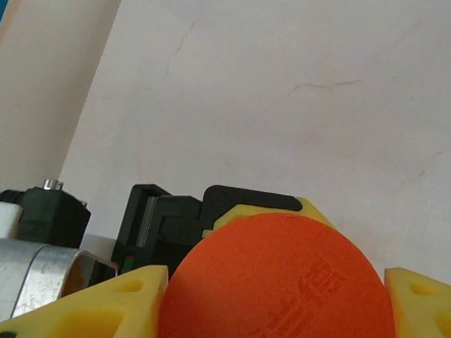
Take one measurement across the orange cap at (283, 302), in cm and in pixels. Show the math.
True span ≈ 4.4 cm
Endpoints: (161, 302), (390, 302)
Span in pixels = 390 − 161 = 229 px
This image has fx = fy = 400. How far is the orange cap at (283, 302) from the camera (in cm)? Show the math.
Distance = focal length × true span / span in pixels = 400 × 4.4 / 229 = 7.7 cm
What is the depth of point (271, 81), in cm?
44.5
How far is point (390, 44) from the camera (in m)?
0.38
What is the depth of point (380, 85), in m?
0.37
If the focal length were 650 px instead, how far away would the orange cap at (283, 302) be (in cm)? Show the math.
Distance = focal length × true span / span in pixels = 650 × 4.4 / 229 = 12.5 cm
